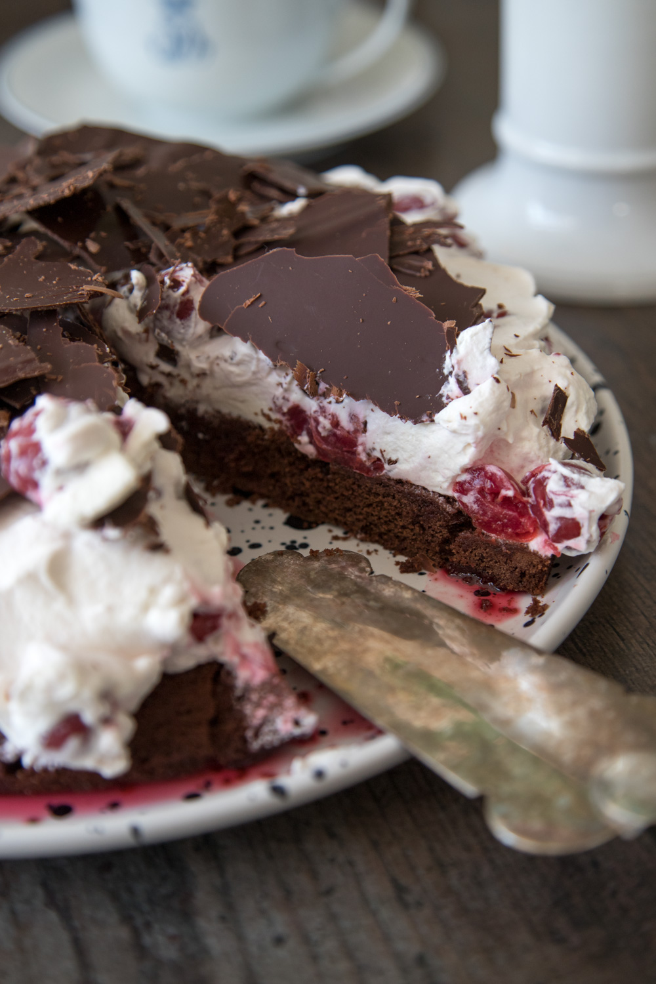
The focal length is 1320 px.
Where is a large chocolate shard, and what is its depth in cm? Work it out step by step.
Location: (336, 326)
Edge pixels: (218, 275), (445, 377)
Size in pixels = sqrt((445 - 218)^2 + (377 - 275)^2) = 249 px
Physical size ≈ 5.3 cm
Depth = focal length * physical size / size in pixels = 1320 * 5.3 / 249 = 28.1 cm
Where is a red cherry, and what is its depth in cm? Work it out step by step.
Location: (332, 440)
Edge pixels: (287, 411), (382, 470)
Size in pixels = sqrt((382 - 287)^2 + (470 - 411)^2) = 112 px
Physical size ≈ 2.5 cm
Depth = focal length * physical size / size in pixels = 1320 * 2.5 / 112 = 29.5 cm
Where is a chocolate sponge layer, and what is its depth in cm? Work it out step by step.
Location: (352, 499)
Edge pixels: (145, 399), (544, 578)
Size in pixels = sqrt((544 - 145)^2 + (578 - 399)^2) = 437 px
Physical size ≈ 9.9 cm
Depth = focal length * physical size / size in pixels = 1320 * 9.9 / 437 = 29.9 cm
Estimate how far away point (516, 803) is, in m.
0.21
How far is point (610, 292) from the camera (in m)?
0.37
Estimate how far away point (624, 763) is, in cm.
21.6
